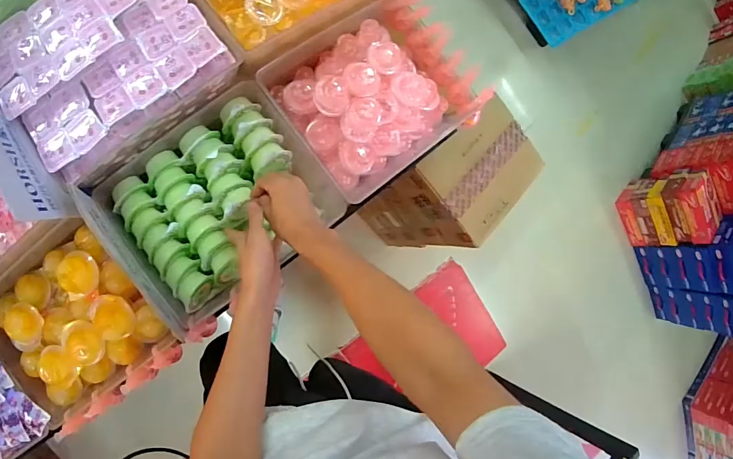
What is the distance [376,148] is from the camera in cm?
67.7

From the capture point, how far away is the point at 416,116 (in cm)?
70.4

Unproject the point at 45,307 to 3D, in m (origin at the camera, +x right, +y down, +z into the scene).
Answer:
(-0.509, 0.132, 0.528)

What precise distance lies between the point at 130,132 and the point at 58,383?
409 millimetres

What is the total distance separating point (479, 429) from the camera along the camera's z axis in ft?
0.985

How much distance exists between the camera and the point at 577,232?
79.42 inches

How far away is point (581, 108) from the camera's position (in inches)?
72.48

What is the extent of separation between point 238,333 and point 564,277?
6.564ft

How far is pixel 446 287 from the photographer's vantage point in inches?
62.15

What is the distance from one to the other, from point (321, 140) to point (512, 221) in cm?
163.8

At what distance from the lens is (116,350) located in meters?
0.548

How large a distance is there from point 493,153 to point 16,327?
101.7 centimetres

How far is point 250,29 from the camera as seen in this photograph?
0.519 m

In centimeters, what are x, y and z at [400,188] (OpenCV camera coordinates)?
(8.4, -9.8, 102.5)

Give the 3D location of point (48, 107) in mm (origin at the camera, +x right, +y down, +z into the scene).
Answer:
(-399, -157, 410)

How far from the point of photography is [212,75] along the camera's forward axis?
51.6 centimetres

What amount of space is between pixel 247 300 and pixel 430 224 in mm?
614

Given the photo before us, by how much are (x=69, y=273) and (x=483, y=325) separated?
4.686 feet
